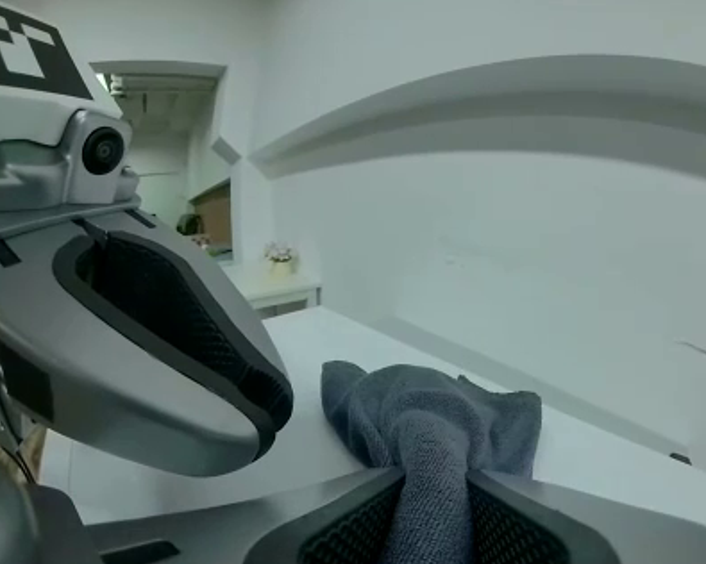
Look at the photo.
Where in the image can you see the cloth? <435, 414>
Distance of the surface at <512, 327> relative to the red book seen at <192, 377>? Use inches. Red book not visible
